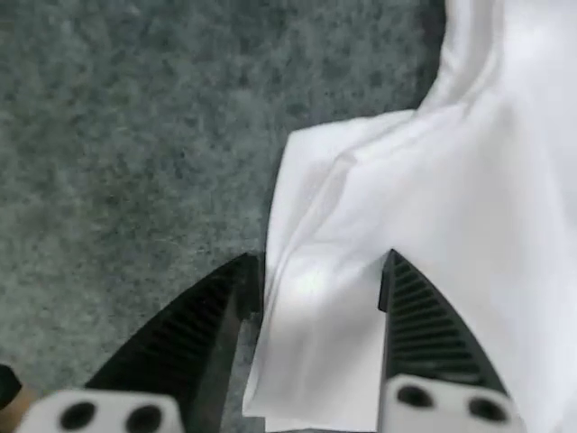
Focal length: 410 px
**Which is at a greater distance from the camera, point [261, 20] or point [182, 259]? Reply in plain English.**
It's point [182, 259].

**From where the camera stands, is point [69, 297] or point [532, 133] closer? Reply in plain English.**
That's point [532, 133].

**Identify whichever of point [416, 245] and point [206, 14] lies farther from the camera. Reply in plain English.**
Point [416, 245], it's more distant.

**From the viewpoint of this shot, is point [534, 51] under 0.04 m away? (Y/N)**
N

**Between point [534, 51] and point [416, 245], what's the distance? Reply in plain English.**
~0.06 m

